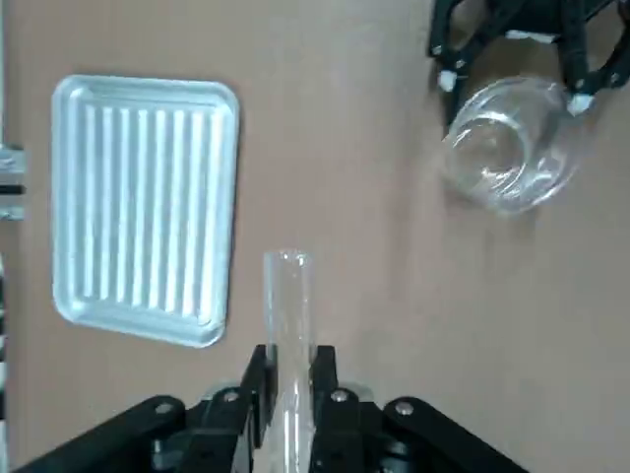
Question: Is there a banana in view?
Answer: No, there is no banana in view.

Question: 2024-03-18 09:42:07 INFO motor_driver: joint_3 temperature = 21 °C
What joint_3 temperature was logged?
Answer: 21 °C

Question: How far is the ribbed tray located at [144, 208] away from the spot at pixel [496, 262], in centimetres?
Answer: 34 cm

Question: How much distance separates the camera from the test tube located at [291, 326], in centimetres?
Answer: 13 cm

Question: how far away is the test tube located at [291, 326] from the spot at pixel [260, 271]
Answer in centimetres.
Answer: 25 cm

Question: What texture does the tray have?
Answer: The tray has raised parallel ridges running along it.

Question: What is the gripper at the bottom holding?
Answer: It is holding a clear, see-through tube.

